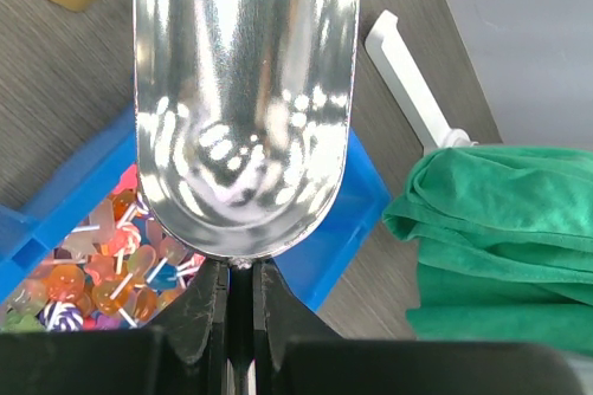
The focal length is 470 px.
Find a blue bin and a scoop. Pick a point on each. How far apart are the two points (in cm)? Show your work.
Blue bin: pixel (12, 240), depth ~ 18.2 cm
Scoop: pixel (246, 13), depth ~ 11.4 cm
Offset across the image ~ 11.1 cm
Depth offset = 18.2 - 11.4 = 6.8 cm
Total distance = sqrt(offset across the image**2 + depth offset**2) = sqrt(11.1**2 + 6.8**2) = 13.0 cm
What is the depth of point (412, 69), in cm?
45.4
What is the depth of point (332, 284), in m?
0.282
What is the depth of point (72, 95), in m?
0.287
